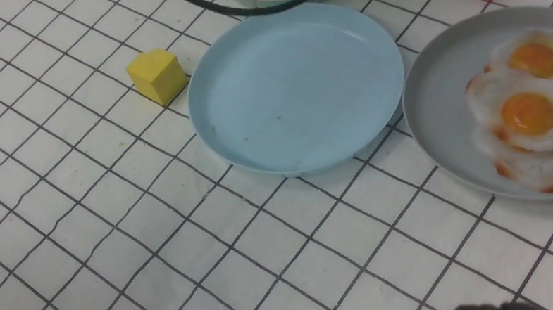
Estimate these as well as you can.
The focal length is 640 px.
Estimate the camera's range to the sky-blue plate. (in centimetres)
about 56.7 centimetres
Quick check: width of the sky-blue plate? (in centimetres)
about 18.5 centimetres
